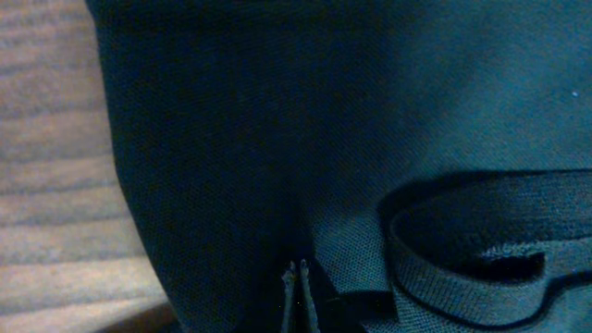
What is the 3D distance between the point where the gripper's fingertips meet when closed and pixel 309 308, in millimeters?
33

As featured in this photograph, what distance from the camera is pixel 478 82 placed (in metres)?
0.087

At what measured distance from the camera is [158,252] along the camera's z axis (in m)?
0.091

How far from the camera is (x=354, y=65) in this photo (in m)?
0.082

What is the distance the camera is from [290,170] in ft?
0.293

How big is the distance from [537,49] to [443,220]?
0.186 ft

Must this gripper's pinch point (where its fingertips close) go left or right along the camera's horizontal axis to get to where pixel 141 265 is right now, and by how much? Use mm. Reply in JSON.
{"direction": "left", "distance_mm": 48}

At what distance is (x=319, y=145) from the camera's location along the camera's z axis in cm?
8.7

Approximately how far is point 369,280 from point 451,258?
2.7cm

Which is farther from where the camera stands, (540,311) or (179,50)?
(540,311)

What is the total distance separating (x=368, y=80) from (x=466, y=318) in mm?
79

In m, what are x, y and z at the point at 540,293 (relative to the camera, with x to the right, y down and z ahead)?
(0.079, 0.041, 0.097)

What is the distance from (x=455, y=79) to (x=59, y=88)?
10.9cm

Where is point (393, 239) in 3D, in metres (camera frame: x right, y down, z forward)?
(0.030, 0.022, 0.094)

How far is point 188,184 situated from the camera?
8.7cm

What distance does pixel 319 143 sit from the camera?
0.286 ft

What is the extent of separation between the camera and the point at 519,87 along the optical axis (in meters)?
0.089

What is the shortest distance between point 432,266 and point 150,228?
84 mm

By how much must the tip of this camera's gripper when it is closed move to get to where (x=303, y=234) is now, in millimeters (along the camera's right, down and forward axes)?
(3, -13, -2)

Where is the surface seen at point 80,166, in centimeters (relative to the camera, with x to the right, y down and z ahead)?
(-6.2, 0.0, 8.5)

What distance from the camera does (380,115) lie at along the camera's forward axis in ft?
0.281
